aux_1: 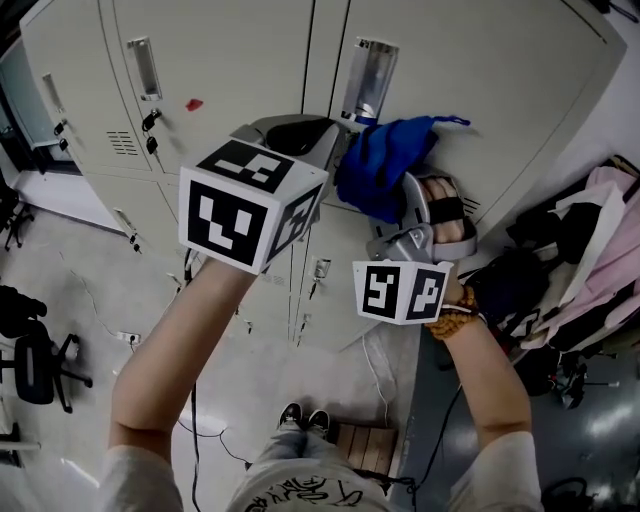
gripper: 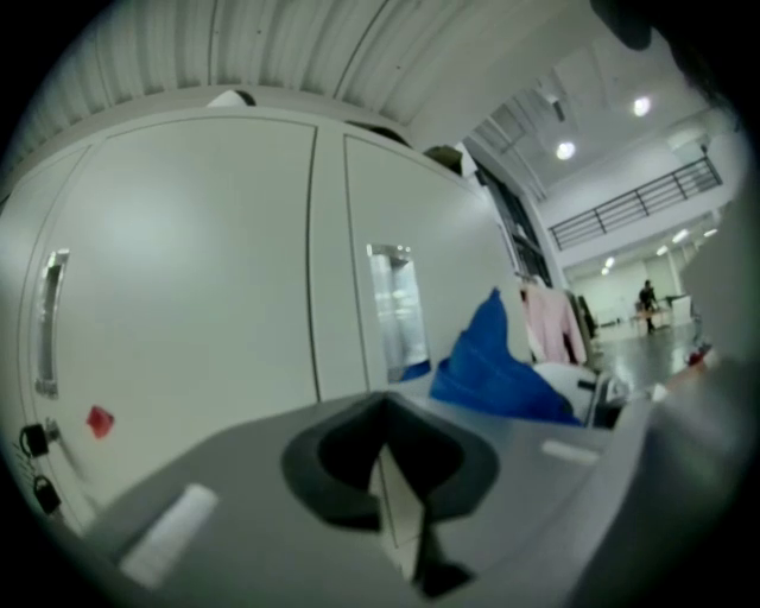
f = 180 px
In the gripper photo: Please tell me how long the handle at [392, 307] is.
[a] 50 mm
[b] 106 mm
[b]
